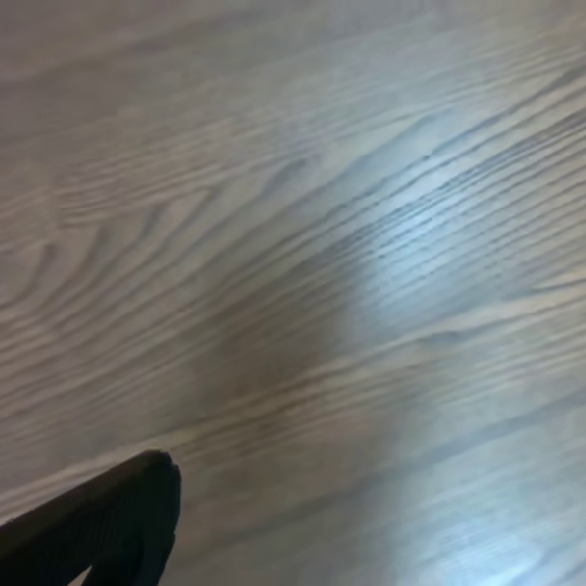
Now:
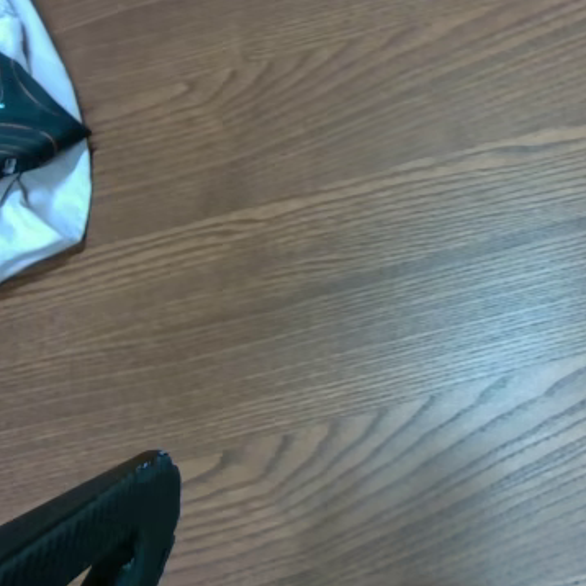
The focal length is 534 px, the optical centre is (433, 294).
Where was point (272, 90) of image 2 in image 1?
[116, 272]
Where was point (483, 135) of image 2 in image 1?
[405, 320]
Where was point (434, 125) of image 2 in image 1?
[344, 311]
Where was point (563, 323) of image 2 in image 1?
[501, 534]
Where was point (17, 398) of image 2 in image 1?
out of view
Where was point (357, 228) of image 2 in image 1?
[266, 457]
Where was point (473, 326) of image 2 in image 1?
[410, 551]
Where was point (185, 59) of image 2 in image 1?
out of view
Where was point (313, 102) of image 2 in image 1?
[178, 287]
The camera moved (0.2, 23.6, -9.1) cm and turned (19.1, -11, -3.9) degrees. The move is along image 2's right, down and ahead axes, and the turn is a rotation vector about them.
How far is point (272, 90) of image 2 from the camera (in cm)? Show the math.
In image 1: (116, 272)
Lens distortion: small
With the camera's turn undone = (116, 272) rotated by (-19.1, 11, 3.9) degrees = (230, 431)
Shift in y = 431 - 90 = 341 px
Pixels from centre = 431 - 294 = 137 px
Depth = (focal length * move down - pixels from centre * move ahead) / shift = (534 * 23.6 - 137 * (-9.1)) / 341 = (12602.4 - (-1246.7)) / 341 = 13849.1 / 341 = 40.6 cm
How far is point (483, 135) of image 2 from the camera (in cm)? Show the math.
In image 1: (405, 320)
Lens distortion: small
With the camera's turn undone = (405, 320) rotated by (-19.1, 11, 3.9) degrees = (502, 512)
Shift in y = 512 - 135 = 377 px
Pixels from centre = 512 - 294 = 218 px
Depth = (focal length * move down - pixels from centre * move ahead) / shift = (534 * 23.6 - 218 * (-9.1)) / 377 = (12602.4 - (-1983.8)) / 377 = 14586.2 / 377 = 38.7 cm
